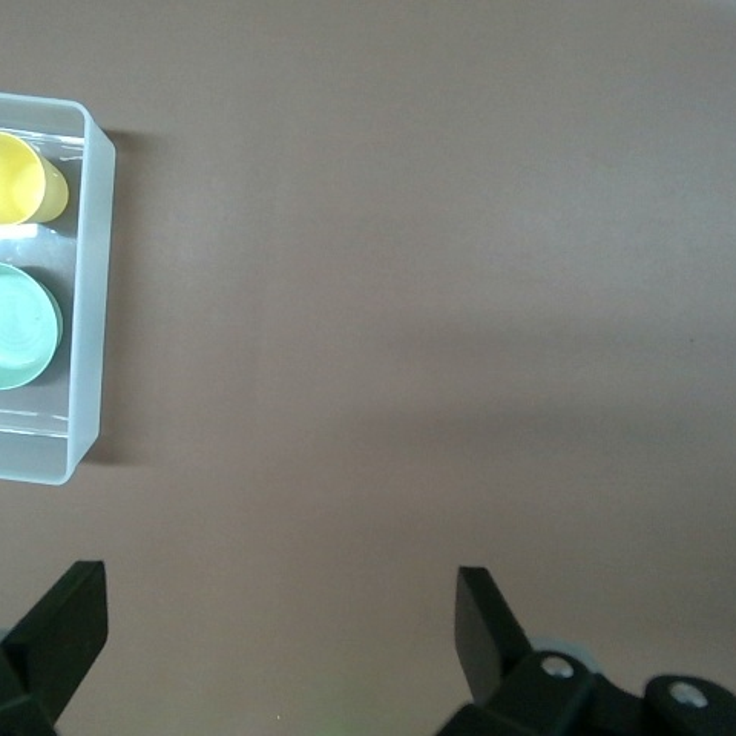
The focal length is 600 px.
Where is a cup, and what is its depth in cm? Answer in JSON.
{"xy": [3, 183], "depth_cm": 54.5}
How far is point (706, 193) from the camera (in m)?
0.597
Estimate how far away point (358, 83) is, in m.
0.567
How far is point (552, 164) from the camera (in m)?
0.586
